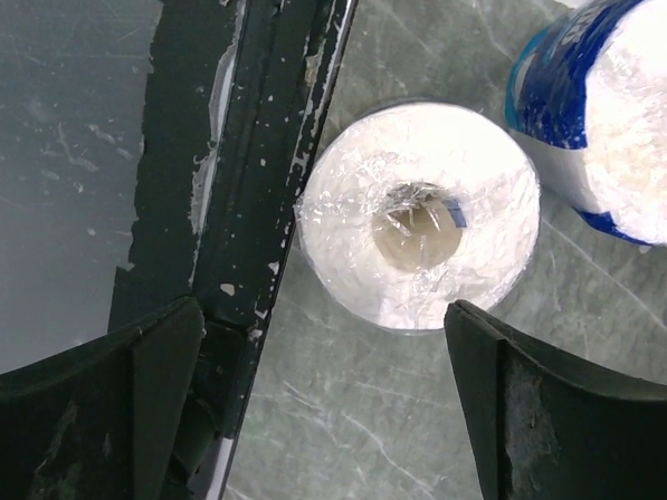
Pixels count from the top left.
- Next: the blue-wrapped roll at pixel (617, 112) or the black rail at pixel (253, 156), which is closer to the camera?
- the blue-wrapped roll
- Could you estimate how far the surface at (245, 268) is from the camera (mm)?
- 326 millimetres
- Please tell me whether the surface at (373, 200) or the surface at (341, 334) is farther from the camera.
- the surface at (341, 334)
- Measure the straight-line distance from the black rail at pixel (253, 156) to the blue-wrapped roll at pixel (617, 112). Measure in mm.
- 210 millimetres
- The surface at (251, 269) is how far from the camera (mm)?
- 326 millimetres
